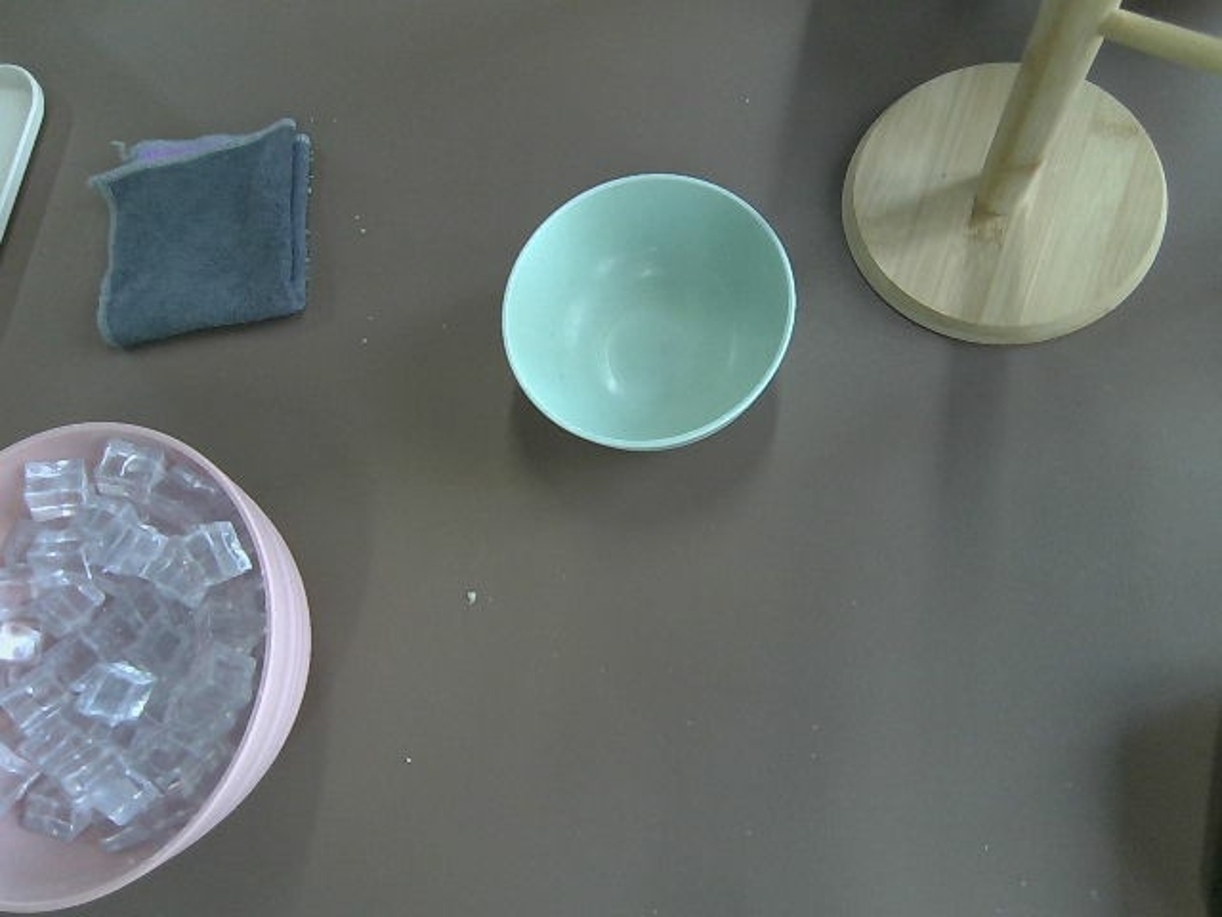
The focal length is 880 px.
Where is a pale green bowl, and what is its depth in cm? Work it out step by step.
Pixel: (652, 297)
Edges: (546, 414), (751, 209)
Apparent size = sqrt((751 - 546)**2 + (414 - 209)**2) = 290 px
True size ~ 13.4 cm
Distance = focal length * true size / apparent size = 880 * 13.4 / 290 = 40.7 cm
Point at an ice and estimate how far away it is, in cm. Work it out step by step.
Pixel: (58, 488)
Edges: (54, 460), (59, 517)
Apparent size = sqrt((59 - 54)**2 + (517 - 460)**2) = 57 px
True size ~ 2.6 cm
Distance = focal length * true size / apparent size = 880 * 2.6 / 57 = 40.1 cm
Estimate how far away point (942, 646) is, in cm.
39.6
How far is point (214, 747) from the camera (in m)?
0.382
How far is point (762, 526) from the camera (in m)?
0.424
